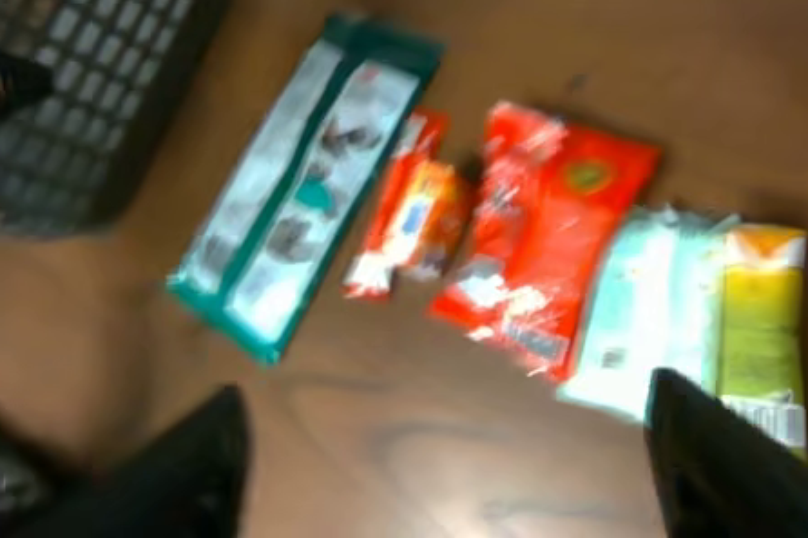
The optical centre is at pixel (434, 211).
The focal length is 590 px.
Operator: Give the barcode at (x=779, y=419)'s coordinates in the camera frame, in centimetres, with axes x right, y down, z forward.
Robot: (16.7, 10.1, 28.2)
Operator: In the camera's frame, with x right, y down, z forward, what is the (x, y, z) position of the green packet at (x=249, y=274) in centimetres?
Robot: (-15.6, 5.4, 49.5)
